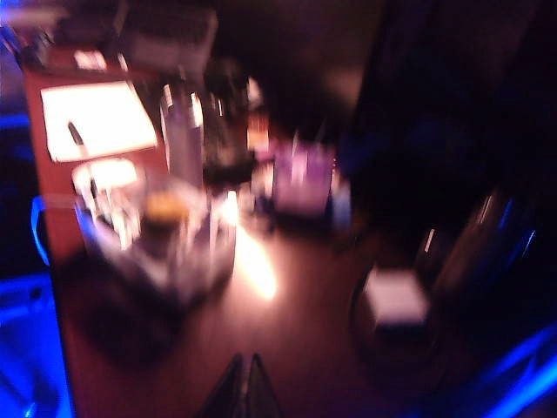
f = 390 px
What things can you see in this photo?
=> There is a reddish-brown table with white paper, a dark pen, a clear container holding some items, a purple box-like object, a small white block-like object and some blurry clutter.
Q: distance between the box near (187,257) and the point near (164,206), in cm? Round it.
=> 9 cm.
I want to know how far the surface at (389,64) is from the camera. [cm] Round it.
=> 126 cm.
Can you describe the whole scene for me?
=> This is a dim, blurry view looking down at a cluttered reddish-brown table, with bright light reflecting off its surface. Most of the items are gathered toward the back and left, while a small white block-like object sits off to the right. Blue light shows along the left side and in the lower right corner.
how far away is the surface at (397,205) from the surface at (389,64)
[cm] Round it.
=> 64 cm.
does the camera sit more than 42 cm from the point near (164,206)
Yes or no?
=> Yes.
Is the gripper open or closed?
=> The gripper looks closed or nearly closed, with its two dark fingertips close together.
